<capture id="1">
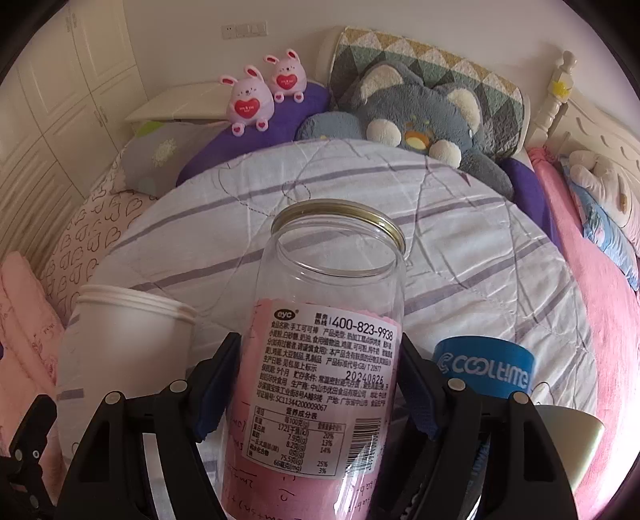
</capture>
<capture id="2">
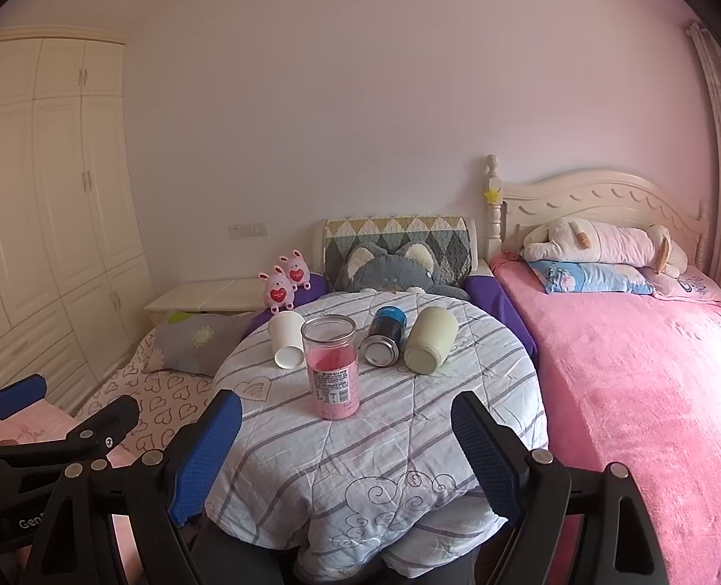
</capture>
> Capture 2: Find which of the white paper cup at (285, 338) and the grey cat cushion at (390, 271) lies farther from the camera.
the grey cat cushion
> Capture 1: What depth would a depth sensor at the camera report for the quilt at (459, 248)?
7.0 inches
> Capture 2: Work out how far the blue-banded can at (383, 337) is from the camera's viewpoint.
19.2 inches
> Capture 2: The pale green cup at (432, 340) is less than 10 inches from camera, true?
no
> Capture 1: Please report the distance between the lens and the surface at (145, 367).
3.3 inches
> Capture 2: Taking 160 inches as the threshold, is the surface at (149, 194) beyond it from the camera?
no
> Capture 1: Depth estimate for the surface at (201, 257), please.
6.6 inches
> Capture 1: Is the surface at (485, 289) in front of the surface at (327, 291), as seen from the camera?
no
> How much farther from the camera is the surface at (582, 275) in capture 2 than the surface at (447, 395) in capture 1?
38.8 inches
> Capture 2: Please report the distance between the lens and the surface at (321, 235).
56.4 inches
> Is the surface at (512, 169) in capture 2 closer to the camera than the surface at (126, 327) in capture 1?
no
